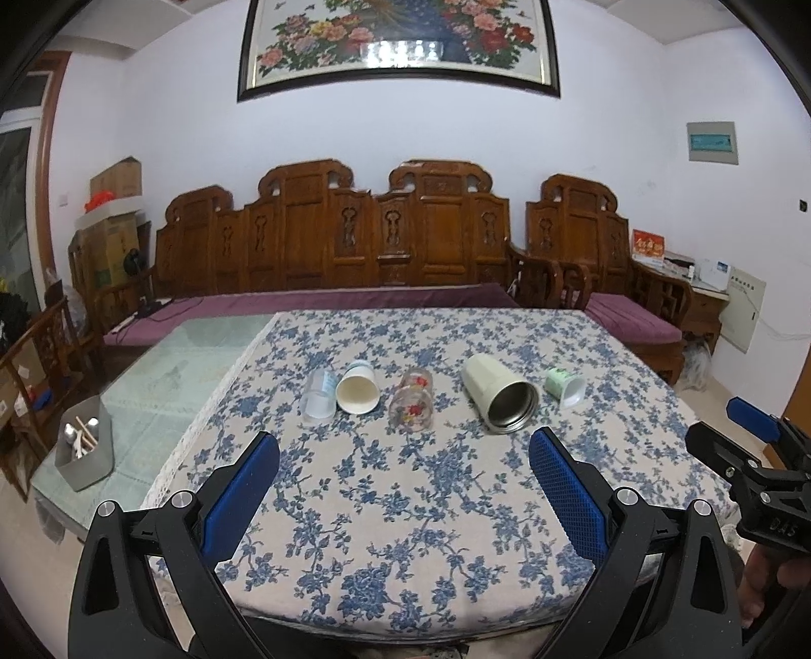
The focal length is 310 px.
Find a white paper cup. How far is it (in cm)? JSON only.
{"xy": [359, 392], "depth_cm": 48.7}
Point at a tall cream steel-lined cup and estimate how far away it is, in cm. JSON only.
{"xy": [513, 406], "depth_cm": 48.0}
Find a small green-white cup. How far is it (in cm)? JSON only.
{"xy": [567, 388], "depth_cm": 48.5}
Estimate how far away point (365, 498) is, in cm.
35.0
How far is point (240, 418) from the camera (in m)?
0.472
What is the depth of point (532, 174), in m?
1.401
